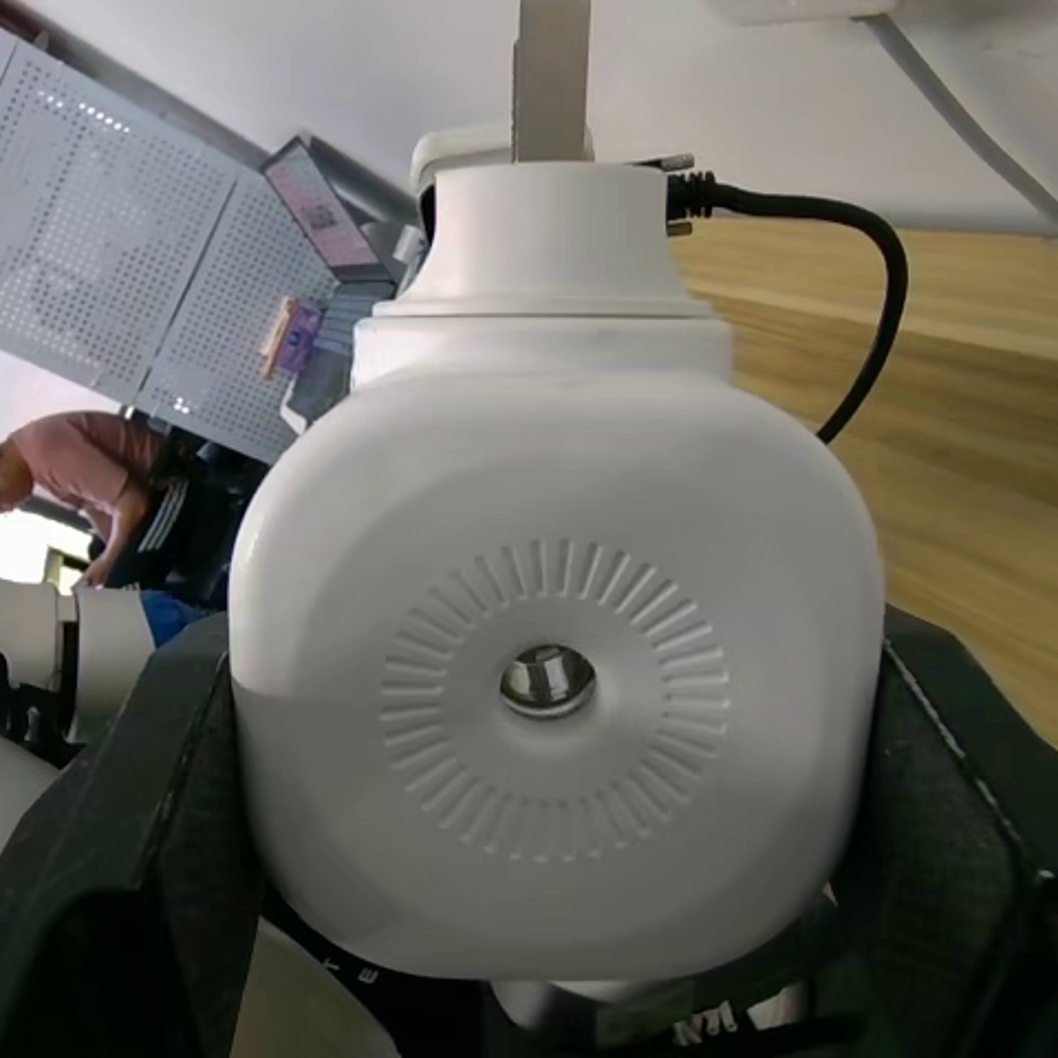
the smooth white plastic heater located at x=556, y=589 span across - 0.055 meters
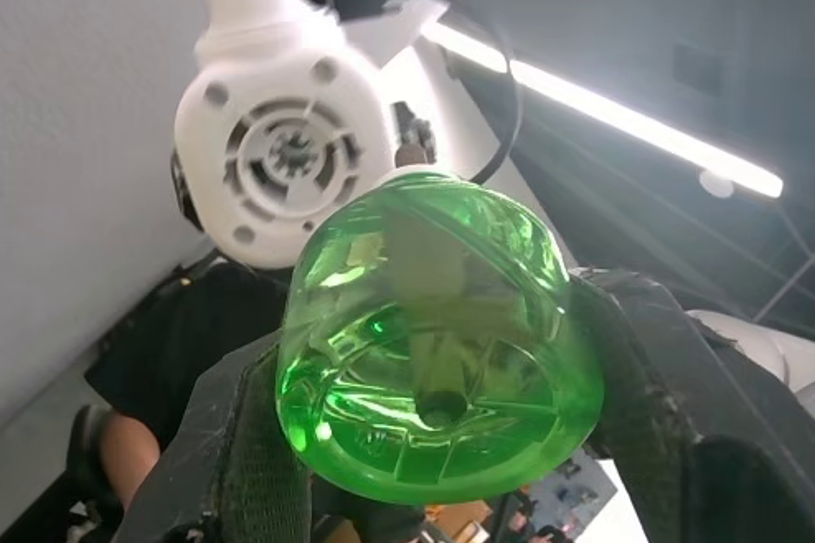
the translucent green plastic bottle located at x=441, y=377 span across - 0.041 meters
